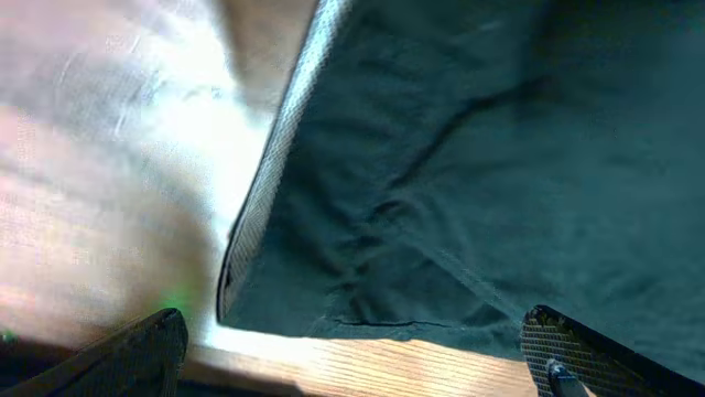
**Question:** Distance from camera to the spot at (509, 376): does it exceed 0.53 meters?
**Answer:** no

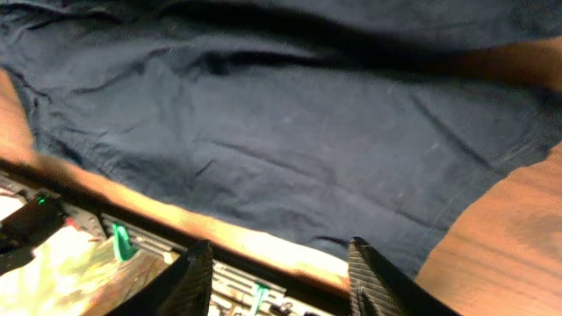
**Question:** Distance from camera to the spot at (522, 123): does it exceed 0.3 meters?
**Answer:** no

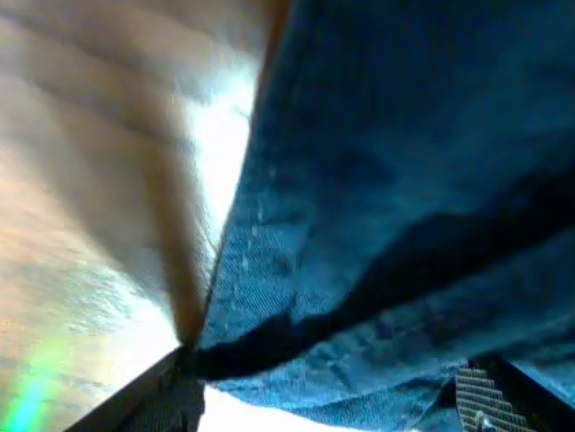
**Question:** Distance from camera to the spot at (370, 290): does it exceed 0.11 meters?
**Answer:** no

